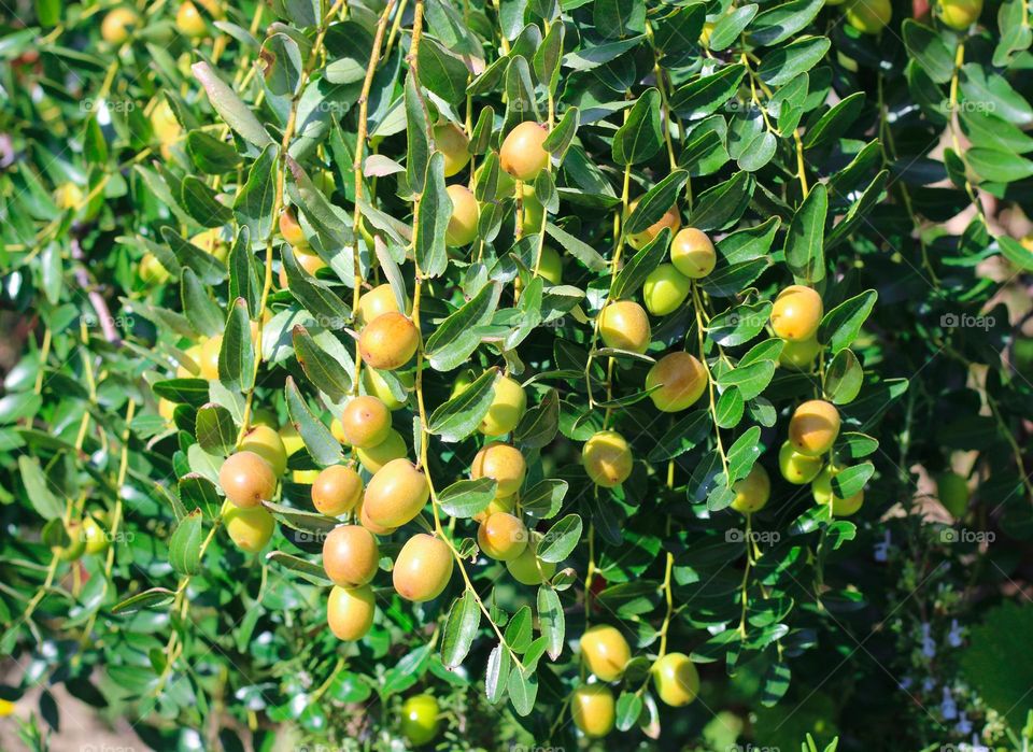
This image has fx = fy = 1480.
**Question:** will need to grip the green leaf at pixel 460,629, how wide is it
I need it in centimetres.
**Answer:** 1.2

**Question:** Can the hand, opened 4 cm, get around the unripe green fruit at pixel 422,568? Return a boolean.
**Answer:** true

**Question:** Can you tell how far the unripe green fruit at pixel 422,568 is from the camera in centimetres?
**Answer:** 51.9

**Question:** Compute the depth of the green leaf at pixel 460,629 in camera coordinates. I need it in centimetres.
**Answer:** 54.0

